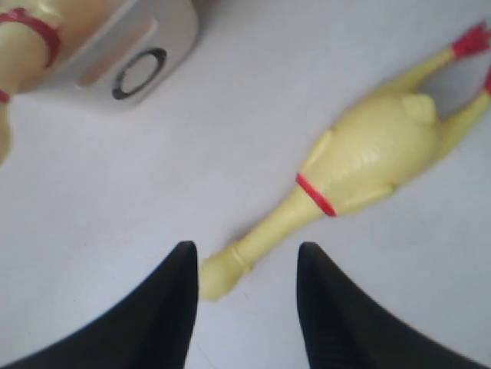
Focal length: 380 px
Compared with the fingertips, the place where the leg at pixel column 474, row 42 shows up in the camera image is higher.
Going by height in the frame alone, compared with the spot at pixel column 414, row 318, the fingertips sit higher.
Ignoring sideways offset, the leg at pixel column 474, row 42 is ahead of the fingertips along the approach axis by 26 cm.
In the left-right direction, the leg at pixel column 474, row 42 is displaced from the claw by 21 cm right.
